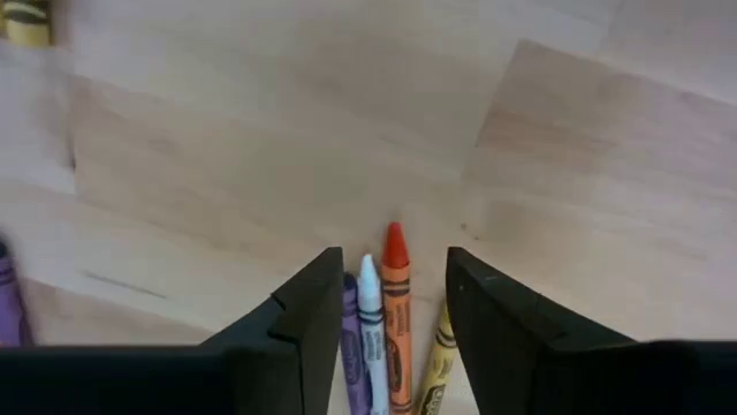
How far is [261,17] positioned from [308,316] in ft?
0.260

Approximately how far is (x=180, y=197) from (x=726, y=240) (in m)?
0.176

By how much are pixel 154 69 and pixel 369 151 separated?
6.7cm

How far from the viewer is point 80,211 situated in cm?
13.3

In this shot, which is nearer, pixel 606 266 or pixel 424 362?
pixel 606 266

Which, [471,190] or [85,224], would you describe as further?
[85,224]

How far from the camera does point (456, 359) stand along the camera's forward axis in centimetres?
14.5

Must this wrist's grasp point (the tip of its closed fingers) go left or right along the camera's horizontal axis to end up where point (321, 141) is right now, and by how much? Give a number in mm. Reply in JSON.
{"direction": "left", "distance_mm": 24}

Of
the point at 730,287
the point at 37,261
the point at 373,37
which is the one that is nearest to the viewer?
the point at 373,37

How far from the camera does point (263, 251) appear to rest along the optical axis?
0.437 feet

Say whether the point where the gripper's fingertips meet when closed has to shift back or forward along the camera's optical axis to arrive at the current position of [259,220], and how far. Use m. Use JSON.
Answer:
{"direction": "forward", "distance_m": 0.019}

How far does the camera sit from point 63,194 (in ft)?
0.429

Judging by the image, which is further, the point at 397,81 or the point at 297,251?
the point at 297,251

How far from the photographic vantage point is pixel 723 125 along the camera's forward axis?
10.0 centimetres

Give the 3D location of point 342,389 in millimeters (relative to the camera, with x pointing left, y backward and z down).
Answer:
(10, -161, 79)

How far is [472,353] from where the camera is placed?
8.7 centimetres

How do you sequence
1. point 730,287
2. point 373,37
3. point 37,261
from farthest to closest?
point 37,261 → point 730,287 → point 373,37

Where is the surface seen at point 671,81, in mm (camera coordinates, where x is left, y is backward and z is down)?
(-80, -97, -33)

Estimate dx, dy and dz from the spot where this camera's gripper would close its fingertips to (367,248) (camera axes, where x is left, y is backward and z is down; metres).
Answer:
(0.010, -0.019, -0.004)

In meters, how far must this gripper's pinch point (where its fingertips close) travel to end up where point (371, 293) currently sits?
0.024

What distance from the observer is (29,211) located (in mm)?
136

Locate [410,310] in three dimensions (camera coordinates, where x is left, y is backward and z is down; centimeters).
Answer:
(-1.6, -13.7, 3.8)

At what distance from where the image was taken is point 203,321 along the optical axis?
0.497 ft

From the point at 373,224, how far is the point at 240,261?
52mm

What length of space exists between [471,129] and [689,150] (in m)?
0.061

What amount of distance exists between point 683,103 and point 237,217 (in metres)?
0.135

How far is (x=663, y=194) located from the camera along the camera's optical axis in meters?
0.111
